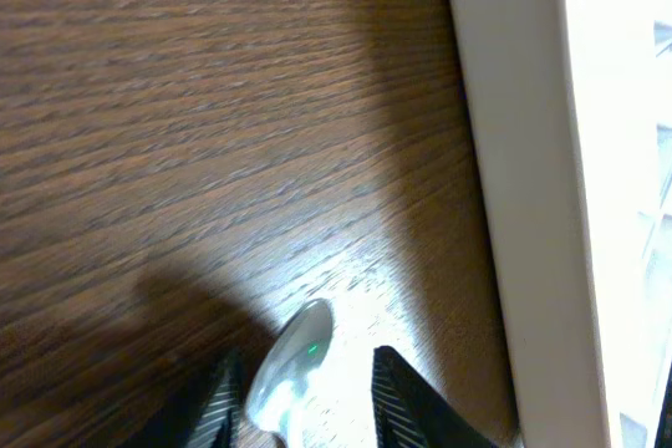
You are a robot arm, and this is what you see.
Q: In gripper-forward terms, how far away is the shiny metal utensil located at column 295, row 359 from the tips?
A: 0.8 cm
